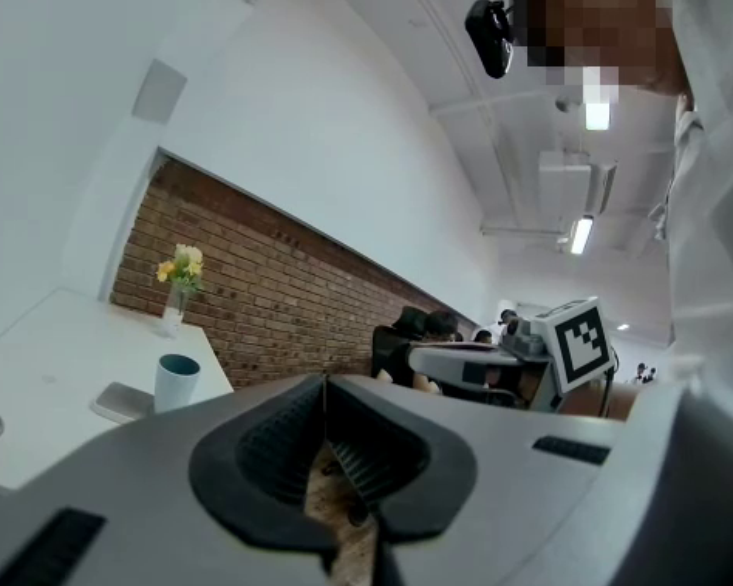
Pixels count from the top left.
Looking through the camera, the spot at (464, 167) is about 262.6 centimeters away.
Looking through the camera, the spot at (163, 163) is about 68.3 centimeters away.
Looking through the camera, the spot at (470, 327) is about 406.4 centimeters away.
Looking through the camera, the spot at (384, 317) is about 218.5 centimeters away.
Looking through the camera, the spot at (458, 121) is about 197.0 centimeters away.
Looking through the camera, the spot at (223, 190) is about 92.7 centimeters away.
